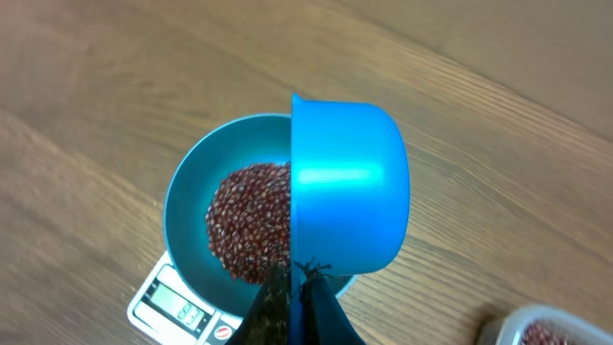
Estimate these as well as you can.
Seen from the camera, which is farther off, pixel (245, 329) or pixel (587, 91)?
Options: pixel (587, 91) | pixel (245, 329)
pixel (587, 91)

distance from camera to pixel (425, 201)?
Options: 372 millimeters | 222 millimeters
372 millimeters

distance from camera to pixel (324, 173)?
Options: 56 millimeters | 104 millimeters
104 millimeters

